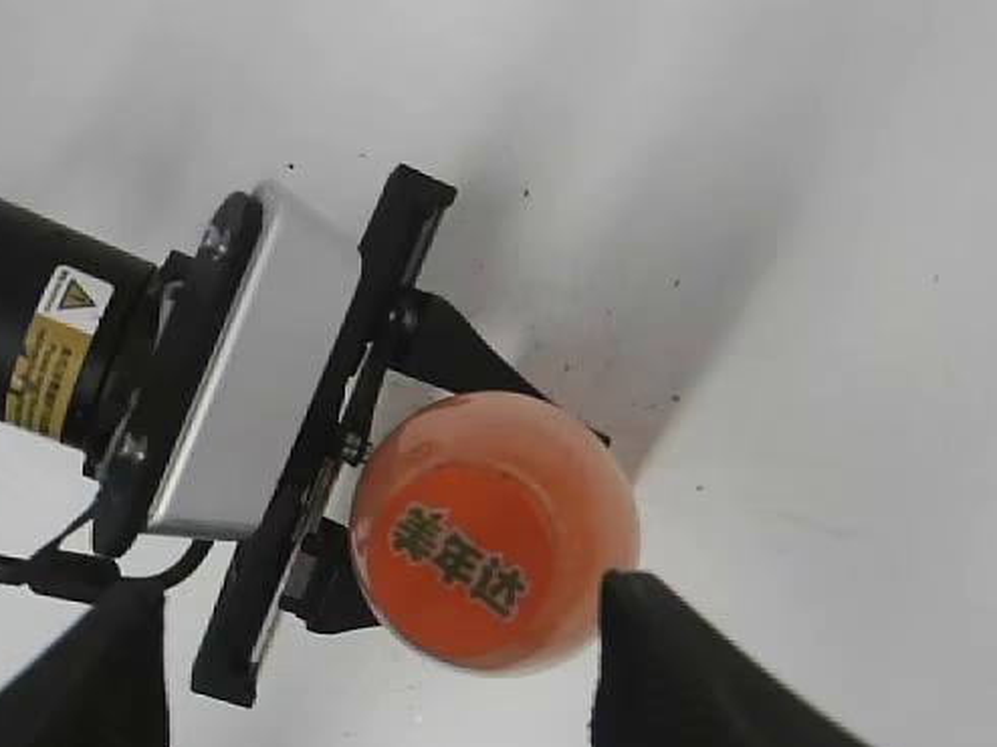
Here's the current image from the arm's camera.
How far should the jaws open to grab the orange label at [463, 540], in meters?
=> 0.03 m, roughly.
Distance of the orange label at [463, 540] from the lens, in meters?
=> Its depth is about 0.15 m.
